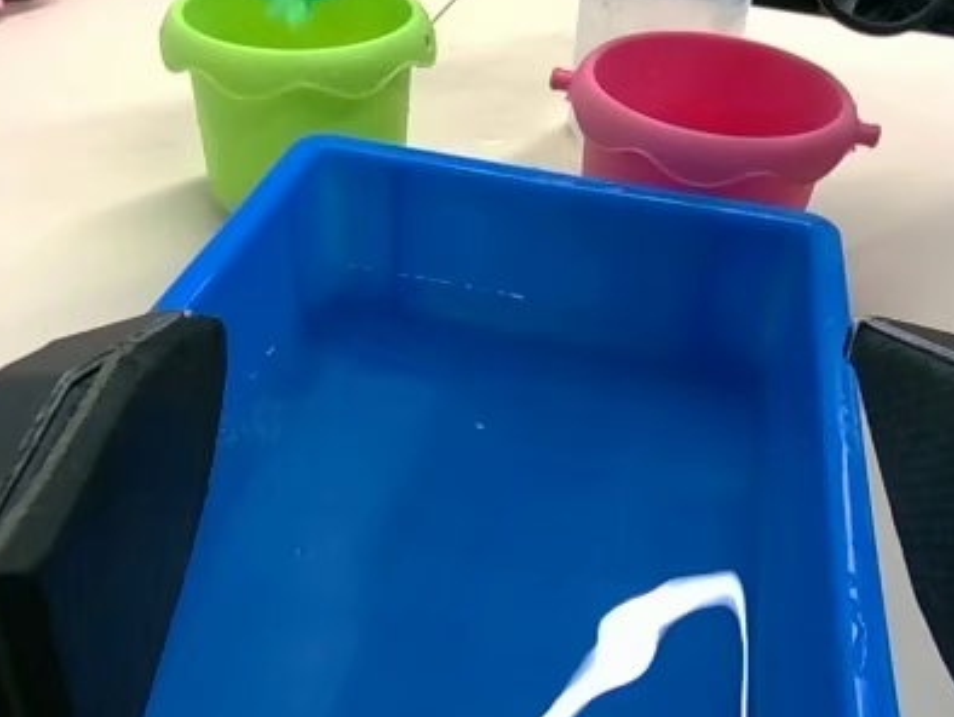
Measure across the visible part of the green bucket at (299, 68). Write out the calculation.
Real span ≈ 10.4 cm
Opposite edges: (195, 107), (431, 19)
Span in the image = √((431 - 195)² + (107 - 19)²) = 252 px
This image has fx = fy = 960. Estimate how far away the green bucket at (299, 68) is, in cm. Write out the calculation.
Distance from the camera = focal length · real span / span in the image = 960 · 10.4 / 252 = 39.6 cm
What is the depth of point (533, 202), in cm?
33.5
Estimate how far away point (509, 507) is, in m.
0.297
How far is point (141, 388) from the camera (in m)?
0.074
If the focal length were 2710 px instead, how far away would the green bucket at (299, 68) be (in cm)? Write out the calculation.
Distance from the camera = focal length · real span / span in the image = 2710 · 10.4 / 252 = 111.8 cm
